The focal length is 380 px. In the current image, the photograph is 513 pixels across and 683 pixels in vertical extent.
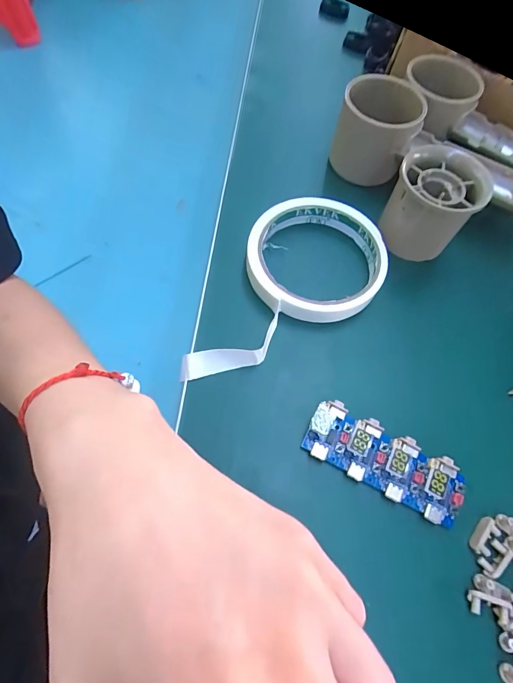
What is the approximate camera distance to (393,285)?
264 millimetres

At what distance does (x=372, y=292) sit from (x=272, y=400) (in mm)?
94

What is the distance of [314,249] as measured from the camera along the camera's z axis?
0.297 meters

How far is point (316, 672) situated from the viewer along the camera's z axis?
109 millimetres

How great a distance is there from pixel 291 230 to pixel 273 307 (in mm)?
78

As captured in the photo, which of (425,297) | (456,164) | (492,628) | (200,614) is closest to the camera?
(200,614)

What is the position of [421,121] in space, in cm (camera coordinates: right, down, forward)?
(11.5, -15.4, 26.3)

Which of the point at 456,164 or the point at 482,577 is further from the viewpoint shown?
the point at 456,164

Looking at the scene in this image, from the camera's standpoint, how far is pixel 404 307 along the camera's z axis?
0.269 metres

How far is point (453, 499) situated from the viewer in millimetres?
198

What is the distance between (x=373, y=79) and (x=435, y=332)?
186 mm

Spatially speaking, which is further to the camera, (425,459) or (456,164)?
(456,164)

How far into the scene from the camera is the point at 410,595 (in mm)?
193

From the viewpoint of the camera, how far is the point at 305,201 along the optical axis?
0.268 meters

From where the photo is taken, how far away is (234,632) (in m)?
0.106

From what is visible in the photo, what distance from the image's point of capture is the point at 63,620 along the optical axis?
0.116 meters

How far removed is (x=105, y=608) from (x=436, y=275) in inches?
10.61

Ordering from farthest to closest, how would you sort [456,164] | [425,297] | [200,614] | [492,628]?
[425,297], [456,164], [492,628], [200,614]

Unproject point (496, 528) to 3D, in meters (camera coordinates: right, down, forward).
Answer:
(0.124, 0.097, 0.196)

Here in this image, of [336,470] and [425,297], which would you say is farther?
[425,297]

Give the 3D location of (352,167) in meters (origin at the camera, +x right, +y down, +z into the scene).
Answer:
(0.072, -0.132, 0.286)

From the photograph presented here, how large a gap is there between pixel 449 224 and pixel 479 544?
0.186 metres
